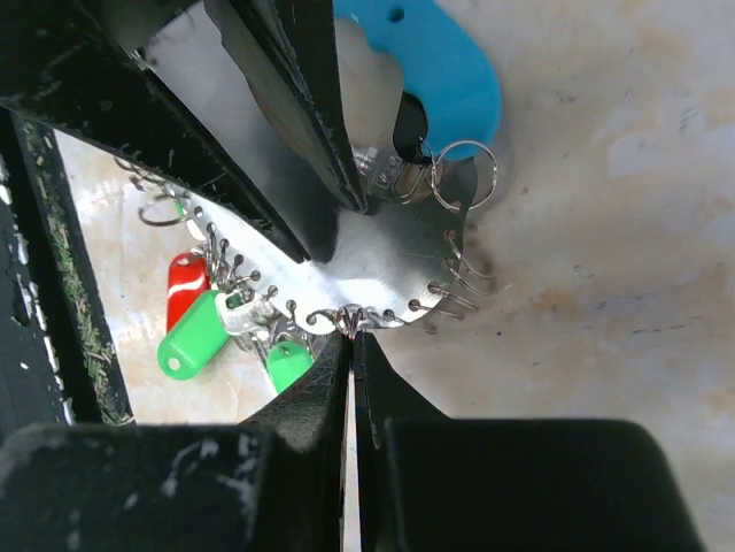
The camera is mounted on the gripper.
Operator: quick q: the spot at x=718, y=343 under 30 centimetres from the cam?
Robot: Yes.
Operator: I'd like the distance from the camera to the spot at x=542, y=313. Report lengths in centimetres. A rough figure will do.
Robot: 16
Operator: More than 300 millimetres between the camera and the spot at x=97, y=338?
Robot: No.
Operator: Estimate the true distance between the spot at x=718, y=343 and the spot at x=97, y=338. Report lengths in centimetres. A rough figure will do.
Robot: 29
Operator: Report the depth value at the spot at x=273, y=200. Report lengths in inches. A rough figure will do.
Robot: 7
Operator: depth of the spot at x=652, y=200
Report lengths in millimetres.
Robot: 147
